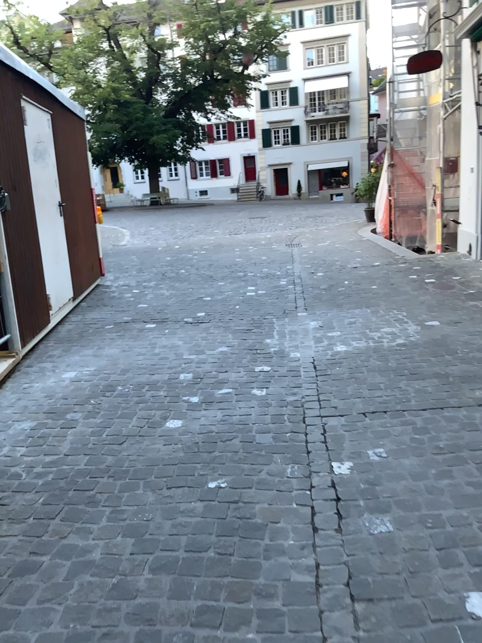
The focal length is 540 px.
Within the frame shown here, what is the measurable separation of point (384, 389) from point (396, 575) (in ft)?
5.40

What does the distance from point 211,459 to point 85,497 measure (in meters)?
0.61

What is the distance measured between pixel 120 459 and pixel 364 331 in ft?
8.41

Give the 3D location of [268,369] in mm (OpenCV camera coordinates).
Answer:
(207, 396, 3877)

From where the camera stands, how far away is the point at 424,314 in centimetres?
482

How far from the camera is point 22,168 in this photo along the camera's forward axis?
445cm

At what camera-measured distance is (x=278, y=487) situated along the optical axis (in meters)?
2.37

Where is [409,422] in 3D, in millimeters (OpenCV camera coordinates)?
(902, 573, 2859)

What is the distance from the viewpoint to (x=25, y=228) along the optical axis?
4469 millimetres

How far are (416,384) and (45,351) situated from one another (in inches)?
117

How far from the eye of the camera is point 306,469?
250cm

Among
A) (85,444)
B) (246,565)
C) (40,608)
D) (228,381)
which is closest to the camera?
(40,608)

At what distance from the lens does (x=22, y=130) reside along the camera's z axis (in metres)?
4.55

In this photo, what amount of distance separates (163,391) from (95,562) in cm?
165

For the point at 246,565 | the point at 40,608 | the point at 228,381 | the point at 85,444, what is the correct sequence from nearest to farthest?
1. the point at 40,608
2. the point at 246,565
3. the point at 85,444
4. the point at 228,381

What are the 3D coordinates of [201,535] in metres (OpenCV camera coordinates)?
(-0.15, 0.85, 2.07)

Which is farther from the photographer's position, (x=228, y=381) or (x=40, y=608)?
(x=228, y=381)

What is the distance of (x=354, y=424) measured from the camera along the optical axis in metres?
2.91

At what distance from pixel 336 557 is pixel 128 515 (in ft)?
2.83

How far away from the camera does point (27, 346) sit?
4.46 m

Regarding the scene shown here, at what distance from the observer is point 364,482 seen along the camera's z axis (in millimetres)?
2346
